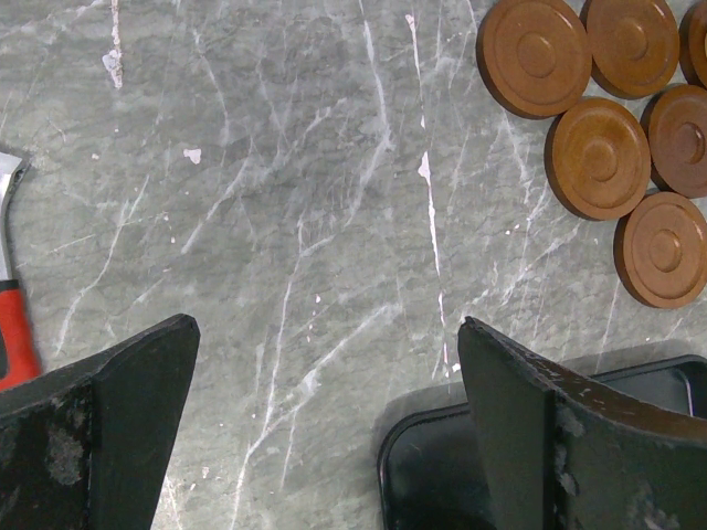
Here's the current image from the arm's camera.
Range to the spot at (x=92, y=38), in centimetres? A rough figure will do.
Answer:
Maybe 32 cm.
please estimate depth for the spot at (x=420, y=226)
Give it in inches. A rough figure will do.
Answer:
15 in or so.
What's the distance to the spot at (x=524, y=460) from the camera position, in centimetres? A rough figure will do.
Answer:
Around 10 cm.
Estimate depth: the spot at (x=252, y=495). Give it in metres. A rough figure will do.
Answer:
The camera is 0.34 m from the spot at (x=252, y=495).
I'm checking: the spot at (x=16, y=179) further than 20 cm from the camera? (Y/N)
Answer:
Y.
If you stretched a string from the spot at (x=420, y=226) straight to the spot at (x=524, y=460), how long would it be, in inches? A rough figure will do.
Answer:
It's about 12 in.
